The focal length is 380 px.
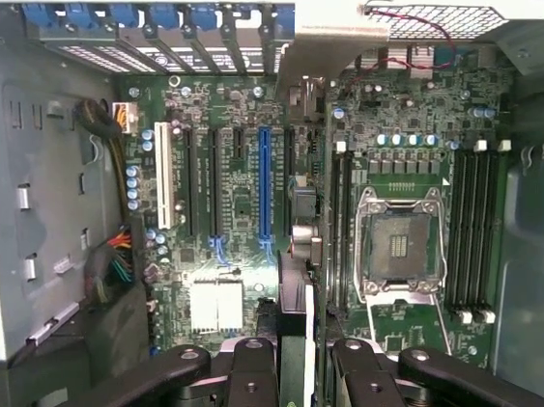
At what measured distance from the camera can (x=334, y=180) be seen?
31.8 cm

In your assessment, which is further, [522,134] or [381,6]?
[522,134]

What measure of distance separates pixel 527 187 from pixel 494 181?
25 mm

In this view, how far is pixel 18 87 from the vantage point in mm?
194

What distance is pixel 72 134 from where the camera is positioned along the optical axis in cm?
24.9

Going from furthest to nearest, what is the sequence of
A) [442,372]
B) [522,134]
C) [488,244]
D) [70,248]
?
[488,244]
[522,134]
[70,248]
[442,372]

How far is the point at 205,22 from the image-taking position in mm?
188

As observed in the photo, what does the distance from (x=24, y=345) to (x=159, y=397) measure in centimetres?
15.3

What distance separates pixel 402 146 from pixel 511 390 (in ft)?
0.827

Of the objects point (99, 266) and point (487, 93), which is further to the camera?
point (487, 93)

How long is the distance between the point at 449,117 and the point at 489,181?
0.065m

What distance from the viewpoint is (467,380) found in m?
0.089

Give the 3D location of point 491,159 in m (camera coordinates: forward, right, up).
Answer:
(0.312, 0.183, 0.037)

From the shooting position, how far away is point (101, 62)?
25.0 centimetres

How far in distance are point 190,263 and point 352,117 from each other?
7.25 inches

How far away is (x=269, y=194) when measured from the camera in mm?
317

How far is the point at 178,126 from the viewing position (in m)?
0.304

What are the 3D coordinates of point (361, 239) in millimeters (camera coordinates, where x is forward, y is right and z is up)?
(326, 77, -31)

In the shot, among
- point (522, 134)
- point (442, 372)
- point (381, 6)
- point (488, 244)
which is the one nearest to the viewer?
point (442, 372)

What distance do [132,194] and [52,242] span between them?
0.301 ft

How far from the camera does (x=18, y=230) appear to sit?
196 mm

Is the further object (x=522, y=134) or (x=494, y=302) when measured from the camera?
(x=494, y=302)

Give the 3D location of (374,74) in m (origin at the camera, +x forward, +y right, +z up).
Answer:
(0.303, 0.083, 0.104)
